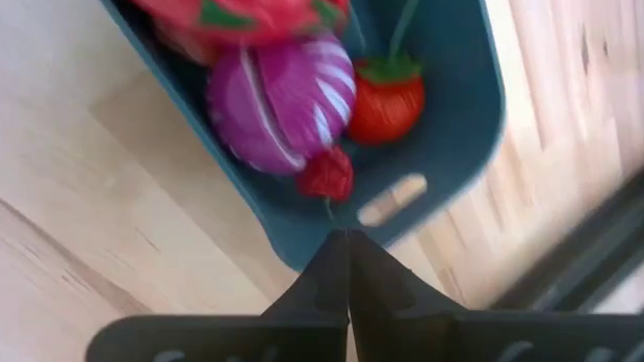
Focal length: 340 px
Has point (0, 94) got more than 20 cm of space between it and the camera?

No

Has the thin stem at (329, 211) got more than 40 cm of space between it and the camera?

No

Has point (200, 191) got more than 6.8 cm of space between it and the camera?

Yes

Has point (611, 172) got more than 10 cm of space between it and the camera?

Yes

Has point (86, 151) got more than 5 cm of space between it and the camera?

Yes

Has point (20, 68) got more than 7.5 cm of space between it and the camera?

Yes

